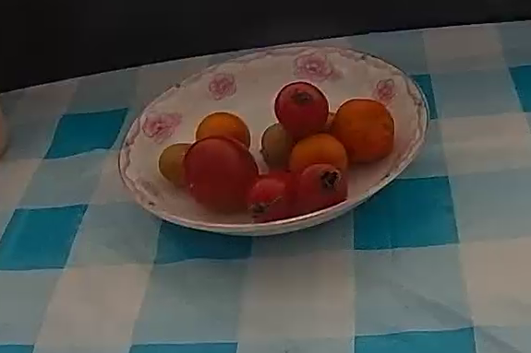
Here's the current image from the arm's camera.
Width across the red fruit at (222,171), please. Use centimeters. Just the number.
4.0
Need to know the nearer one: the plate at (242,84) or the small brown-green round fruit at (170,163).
small brown-green round fruit
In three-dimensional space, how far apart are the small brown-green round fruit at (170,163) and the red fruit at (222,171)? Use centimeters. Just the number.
4.8
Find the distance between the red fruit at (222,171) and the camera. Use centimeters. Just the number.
37.1
